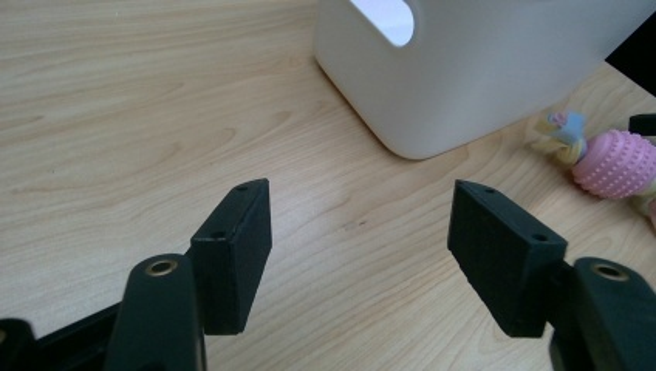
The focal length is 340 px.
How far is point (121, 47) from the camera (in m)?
0.289
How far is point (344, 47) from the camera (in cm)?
26.5
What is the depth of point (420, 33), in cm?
19.6
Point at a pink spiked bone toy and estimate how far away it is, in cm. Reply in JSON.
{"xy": [611, 159], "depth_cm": 26.9}
